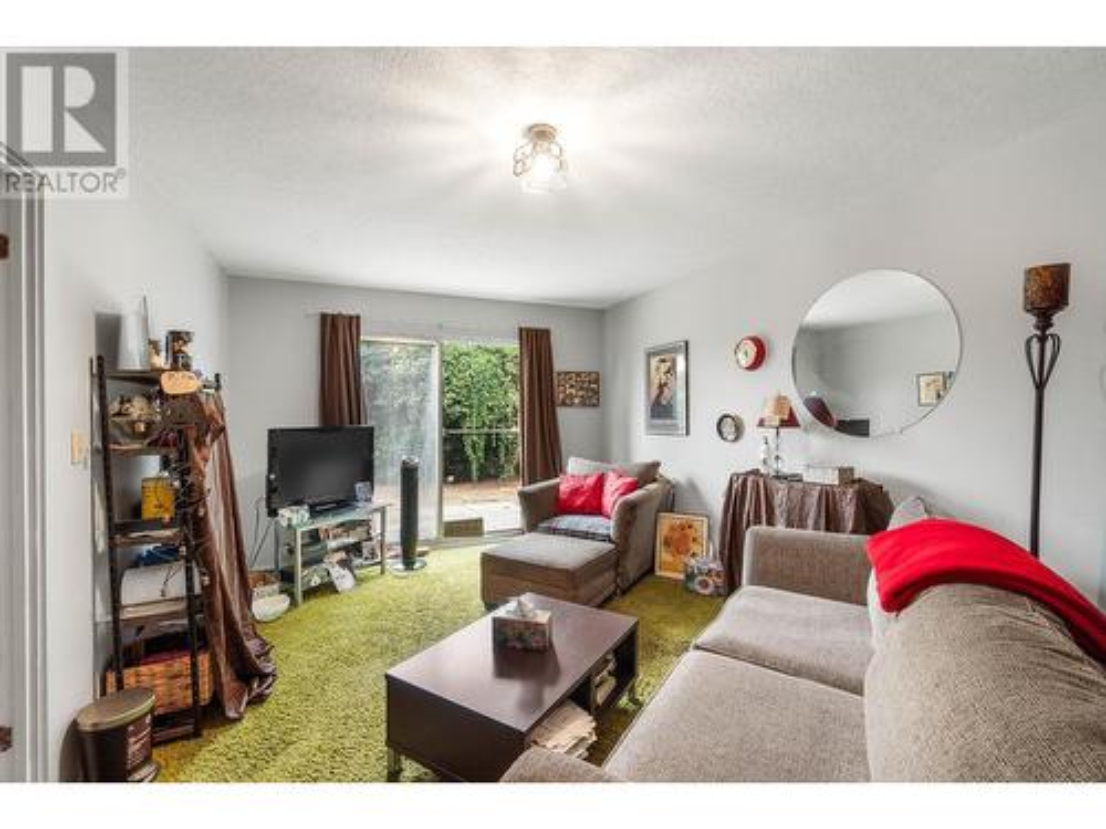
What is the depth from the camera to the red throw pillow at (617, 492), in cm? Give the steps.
Edge pixels: (611, 471), (611, 517)
Actual size across the line of sight ≈ 34.1 cm
Apparent size = 517 − 471 = 46 px
Focal length ≈ 460 px
Distance from the camera = focal length × actual size ÷ apparent size = 460 × 34.1 ÷ 46 = 341.0 cm
